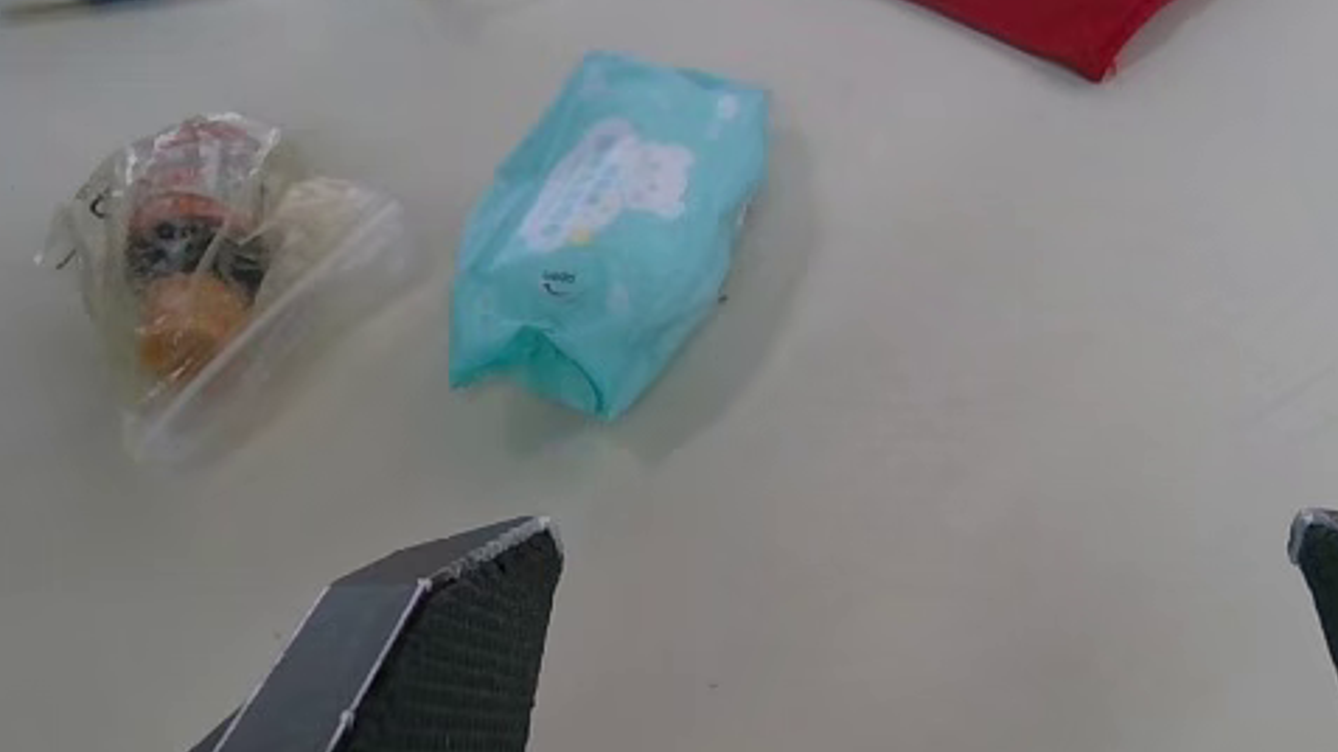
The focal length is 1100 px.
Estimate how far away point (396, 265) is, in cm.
23.7
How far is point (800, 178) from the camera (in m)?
0.253
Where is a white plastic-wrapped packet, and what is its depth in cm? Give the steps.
Location: (225, 262)
Edges: (99, 330), (387, 198)
Size in pixels = √((387 - 99)² + (330 - 198)²) = 317 px
Physical size ≈ 6.5 cm
Depth = focal length × physical size / size in pixels = 1100 × 6.5 / 317 = 22.6 cm
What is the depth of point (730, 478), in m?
0.200
